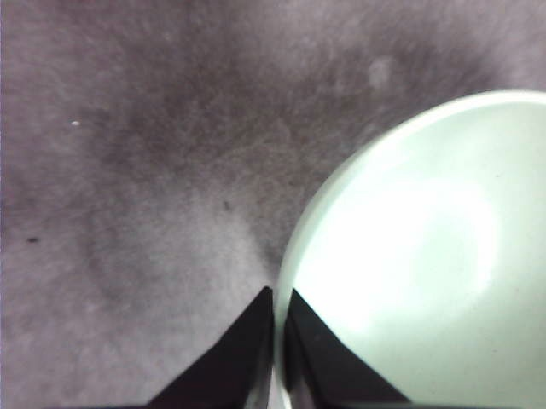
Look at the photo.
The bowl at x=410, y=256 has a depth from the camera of 15.8 cm.
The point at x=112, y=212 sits 15.5 cm from the camera.
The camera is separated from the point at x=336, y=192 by 9.9 cm.
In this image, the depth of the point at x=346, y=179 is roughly 9.9 cm.
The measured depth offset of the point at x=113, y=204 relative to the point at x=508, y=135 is 3.2 cm.
